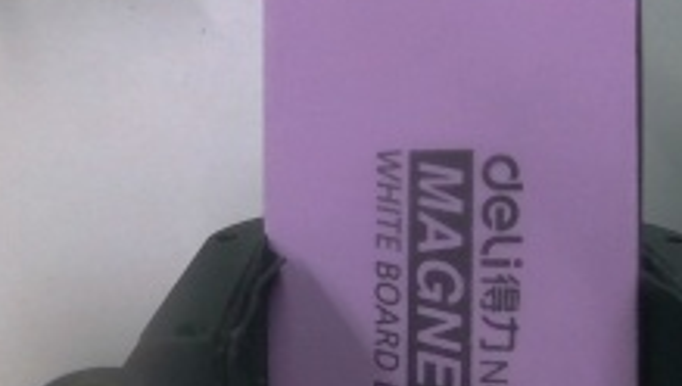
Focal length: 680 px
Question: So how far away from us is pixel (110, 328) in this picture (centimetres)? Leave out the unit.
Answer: 18.9

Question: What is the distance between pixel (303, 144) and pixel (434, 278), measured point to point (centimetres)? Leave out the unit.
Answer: 2.5

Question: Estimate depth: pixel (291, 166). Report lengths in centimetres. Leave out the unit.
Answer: 9.3

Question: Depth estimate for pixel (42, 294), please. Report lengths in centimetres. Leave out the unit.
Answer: 19.8

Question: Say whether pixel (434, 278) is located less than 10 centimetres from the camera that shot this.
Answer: Yes

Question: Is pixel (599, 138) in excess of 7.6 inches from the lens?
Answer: No

